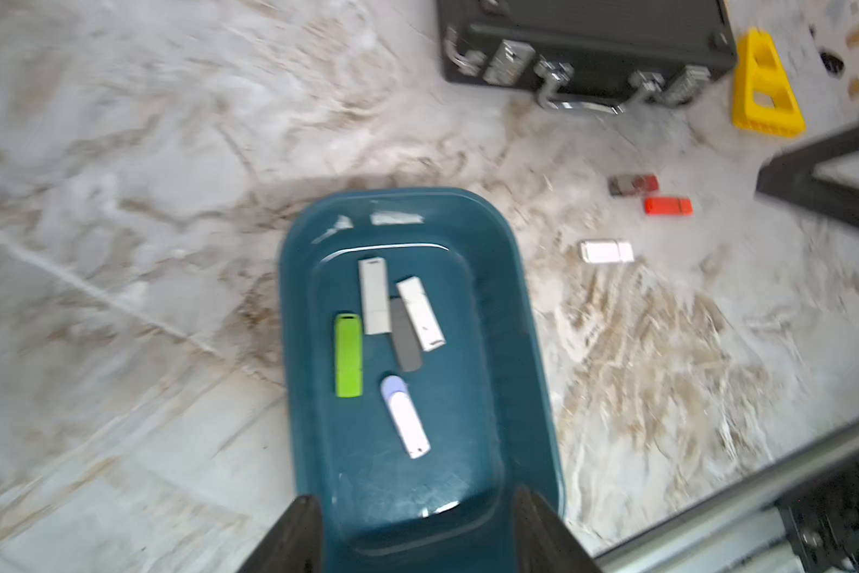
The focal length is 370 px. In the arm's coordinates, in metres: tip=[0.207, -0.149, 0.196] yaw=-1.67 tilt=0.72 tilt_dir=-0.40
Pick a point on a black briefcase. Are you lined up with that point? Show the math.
Black briefcase: at (605, 38)
Spot straight below the gripper: (356, 430)
Gap right in the image ≈ 0.200 m
Gap up in the image ≈ 0.309 m
Image right, in the arm's axes = (cos(yaw), sin(yaw)) = (cos(-1.67), sin(-1.67)) = (-0.099, -0.995)
Image up, in the arm's axes = (-sin(yaw), cos(yaw)) = (0.995, -0.099)
Move = gap right * image right + gap up * image up = 0.200 * (-0.099, -0.995) + 0.309 * (0.995, -0.099) = (0.288, -0.230) m
New position = tip + move = (0.207, -0.149) + (0.288, -0.230) = (0.495, -0.379) m
Length of the move = sqrt(0.288^2 + (-0.230)^2) = 0.369 m
Lined up (within 0.02 m)? 0.369 >= 0.02, so no
